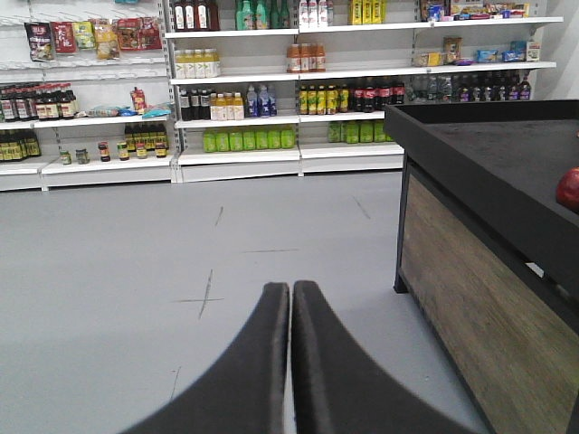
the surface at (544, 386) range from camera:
82 centimeters
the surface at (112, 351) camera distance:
155 centimeters
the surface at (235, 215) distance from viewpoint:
264 centimeters
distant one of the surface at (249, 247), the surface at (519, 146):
the surface at (249, 247)
